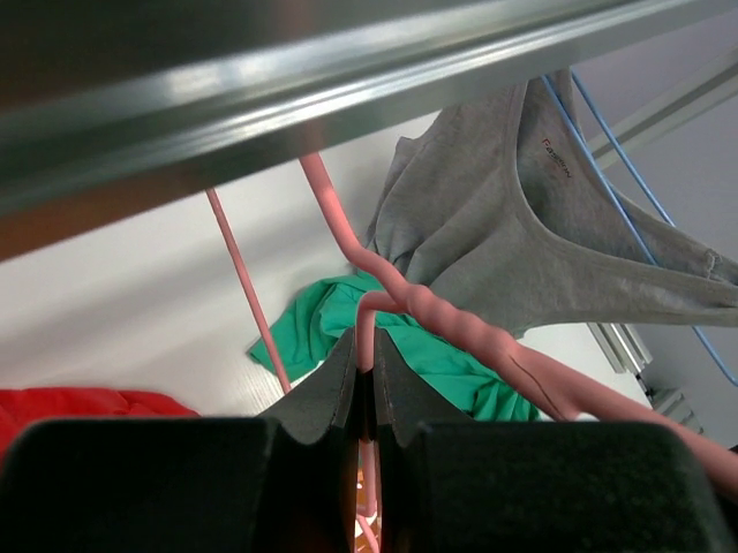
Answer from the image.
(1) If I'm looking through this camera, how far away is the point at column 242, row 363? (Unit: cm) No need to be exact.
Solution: 49
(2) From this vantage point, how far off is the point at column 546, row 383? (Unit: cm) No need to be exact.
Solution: 10
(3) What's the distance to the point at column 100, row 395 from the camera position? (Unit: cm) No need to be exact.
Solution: 42
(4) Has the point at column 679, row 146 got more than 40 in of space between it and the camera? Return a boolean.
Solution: false
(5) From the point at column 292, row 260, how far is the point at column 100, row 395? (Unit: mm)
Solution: 239
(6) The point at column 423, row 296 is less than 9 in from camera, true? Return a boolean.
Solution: true
